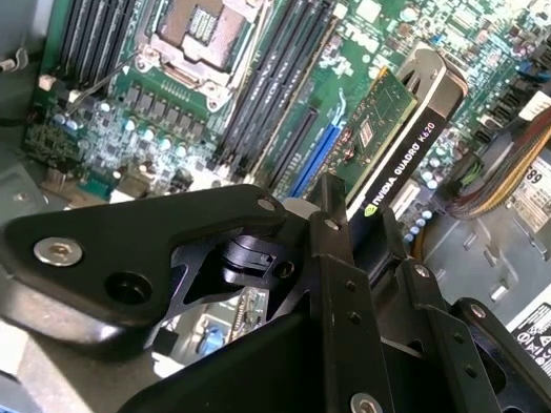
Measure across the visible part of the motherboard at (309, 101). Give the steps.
True span ≈ 36.8 cm
Endpoints: (34, 101), (521, 101)
Span in pixels = 521 − 34 = 487 px
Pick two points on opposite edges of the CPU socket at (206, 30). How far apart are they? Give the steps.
True span ≈ 7.0 cm
Endpoints: (156, 10), (255, 49)
Span in pixels = √((255 − 156)² + (49 − 10)²) = 106 px
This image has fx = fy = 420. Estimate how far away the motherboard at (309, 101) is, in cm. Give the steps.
Distance from the camera = focal length × true span / span in pixels = 420 × 36.8 / 487 = 31.7 cm
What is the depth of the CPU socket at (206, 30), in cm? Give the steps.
Distance from the camera = focal length × true span / span in pixels = 420 × 7.0 / 106 = 27.7 cm
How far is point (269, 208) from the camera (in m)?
0.11
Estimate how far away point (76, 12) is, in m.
0.28
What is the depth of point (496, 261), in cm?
27.7
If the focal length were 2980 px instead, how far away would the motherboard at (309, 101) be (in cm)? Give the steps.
Distance from the camera = focal length × true span / span in pixels = 2980 × 36.8 / 487 = 225.2 cm
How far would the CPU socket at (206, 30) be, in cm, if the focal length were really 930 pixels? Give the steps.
Distance from the camera = focal length × true span / span in pixels = 930 × 7.0 / 106 = 61.4 cm
